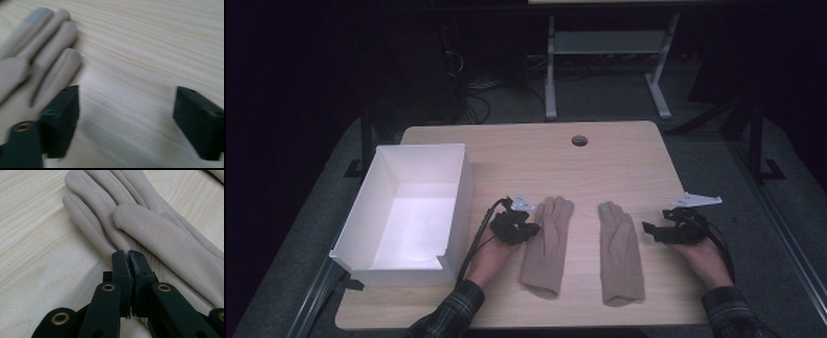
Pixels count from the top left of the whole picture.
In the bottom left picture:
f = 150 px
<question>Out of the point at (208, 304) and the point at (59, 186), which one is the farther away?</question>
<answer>The point at (59, 186)</answer>
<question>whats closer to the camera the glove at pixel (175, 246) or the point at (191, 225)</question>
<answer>The glove at pixel (175, 246)</answer>
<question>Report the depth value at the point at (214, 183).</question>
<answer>0.168 metres</answer>
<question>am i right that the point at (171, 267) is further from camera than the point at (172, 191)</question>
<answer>No</answer>
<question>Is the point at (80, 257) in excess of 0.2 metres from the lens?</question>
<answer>No</answer>
